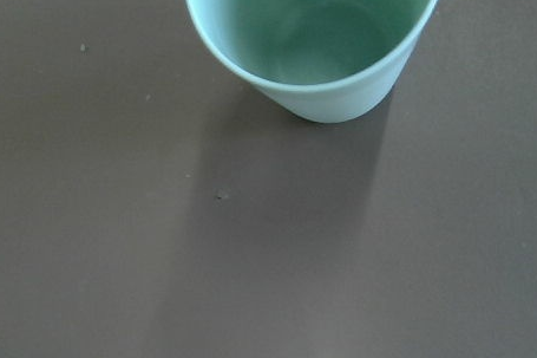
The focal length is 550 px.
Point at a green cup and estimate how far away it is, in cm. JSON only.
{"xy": [318, 27], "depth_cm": 24.0}
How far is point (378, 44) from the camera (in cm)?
23.3
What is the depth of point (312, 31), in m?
0.240
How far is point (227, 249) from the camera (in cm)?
24.3
